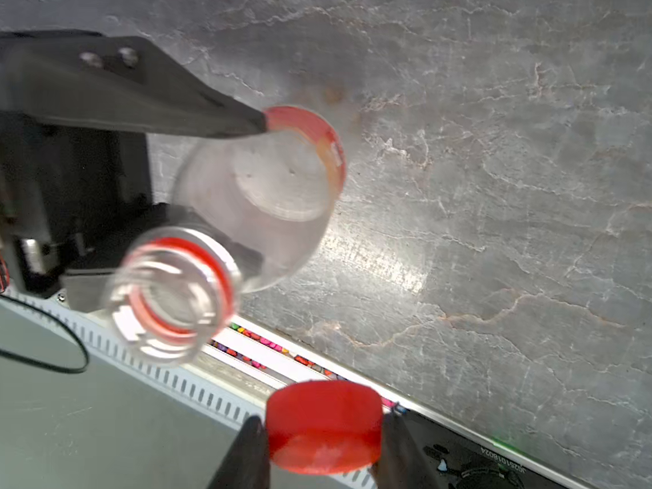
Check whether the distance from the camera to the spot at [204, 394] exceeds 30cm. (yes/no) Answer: yes
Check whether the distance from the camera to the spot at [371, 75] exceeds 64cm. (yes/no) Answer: no
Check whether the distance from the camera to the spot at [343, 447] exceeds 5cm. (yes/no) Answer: yes
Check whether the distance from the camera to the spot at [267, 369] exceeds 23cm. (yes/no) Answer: yes
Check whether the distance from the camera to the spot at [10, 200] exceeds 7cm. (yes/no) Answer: yes
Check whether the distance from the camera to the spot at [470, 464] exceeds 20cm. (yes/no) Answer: yes
